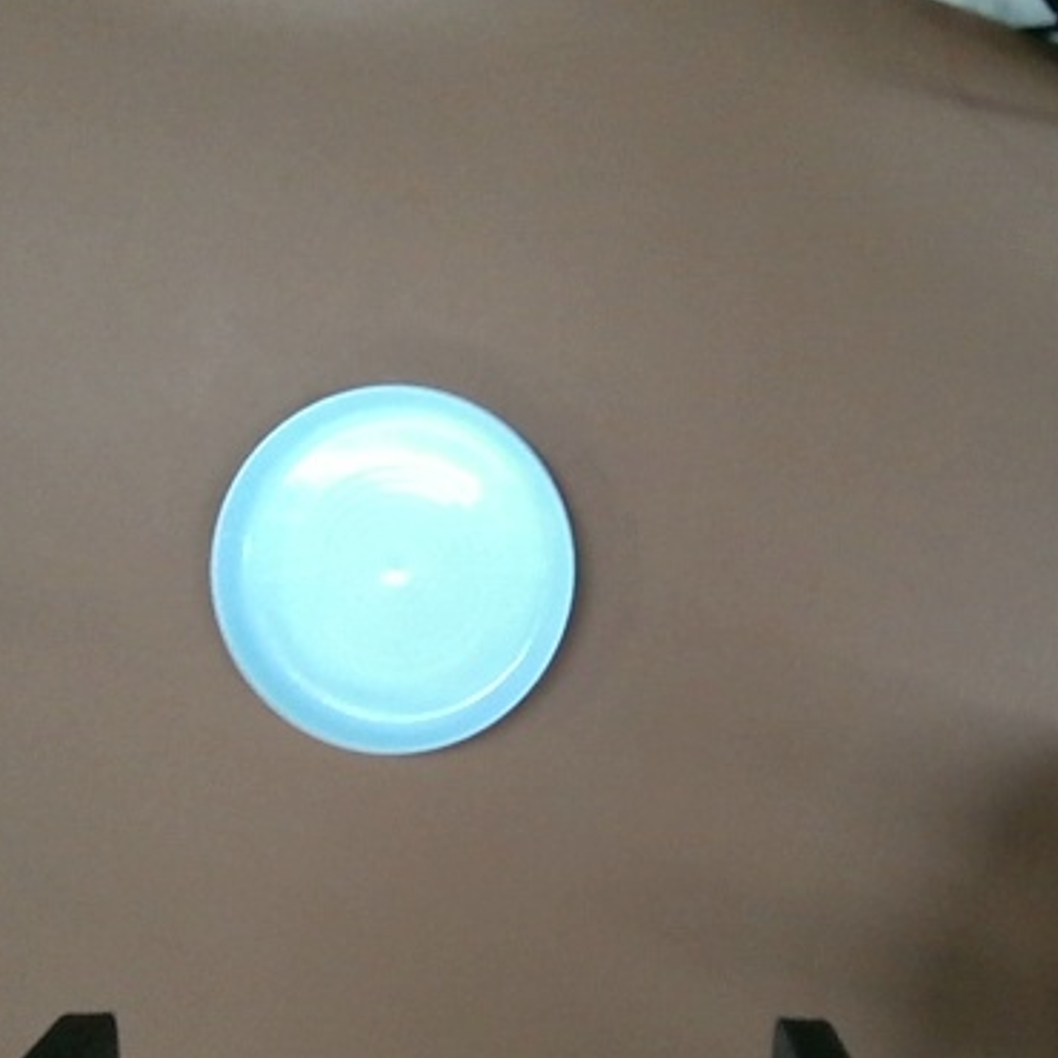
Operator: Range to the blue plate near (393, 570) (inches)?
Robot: 22.6 in
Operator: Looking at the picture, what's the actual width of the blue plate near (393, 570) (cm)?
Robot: 18.6 cm
